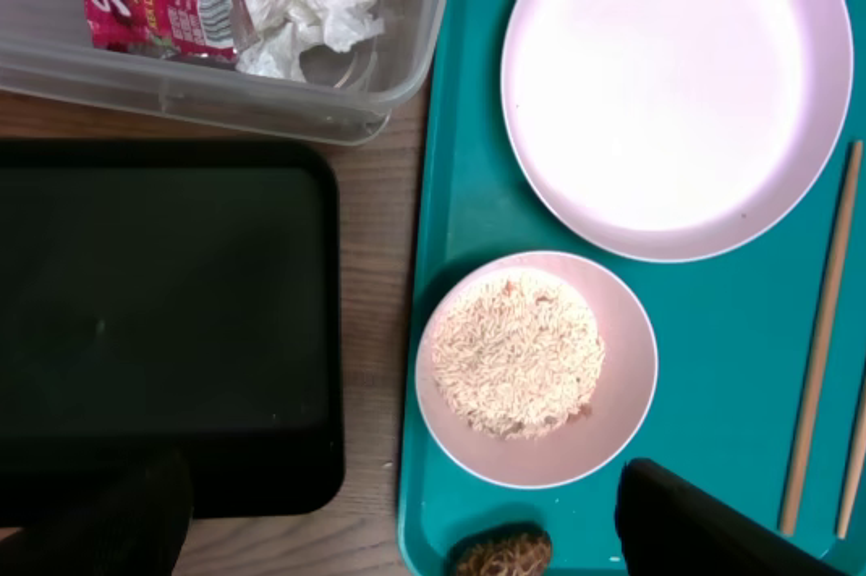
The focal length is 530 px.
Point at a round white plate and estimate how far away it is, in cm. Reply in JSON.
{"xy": [675, 97], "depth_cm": 28.4}
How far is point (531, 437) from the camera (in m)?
0.296
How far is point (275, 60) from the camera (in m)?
0.237
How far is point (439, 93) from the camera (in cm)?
26.9
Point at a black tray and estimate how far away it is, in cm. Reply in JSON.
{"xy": [115, 272], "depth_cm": 27.7}
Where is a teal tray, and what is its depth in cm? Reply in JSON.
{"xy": [730, 304], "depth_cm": 30.7}
